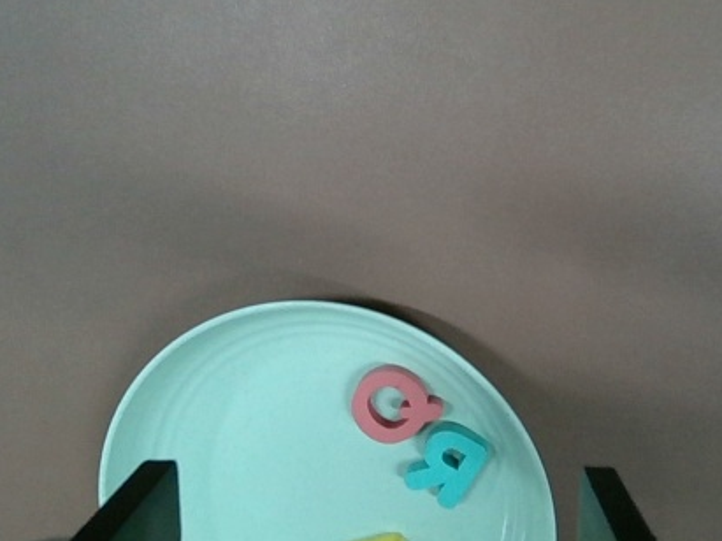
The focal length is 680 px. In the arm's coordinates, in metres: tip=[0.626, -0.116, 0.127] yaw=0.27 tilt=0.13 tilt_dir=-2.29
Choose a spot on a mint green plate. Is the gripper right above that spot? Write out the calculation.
Mint green plate: at (245, 401)
Where the gripper would land: (429, 349)
Error right in the image ≈ -0.085 m
Error up in the image ≈ -0.029 m
Image right, in the arm's axes = (cos(yaw), sin(yaw)) = (cos(0.27), sin(0.27)) = (0.964, 0.267)
Image up, in the arm's axes = (-sin(yaw), cos(yaw)) = (-0.267, 0.964)
Move = error right × image right + error up × image up = -0.085 × (0.964, 0.267) + (-0.029) × (-0.267, 0.964) = (-0.074, -0.051) m
New position = tip + move = (0.626, -0.116) + (-0.074, -0.051) = (0.552, -0.167) m
Length of the move = √((-0.074)² + (-0.051)²) = 0.090 m
Lined up (within 0.02 m)? 0.090 ≥ 0.02, so no
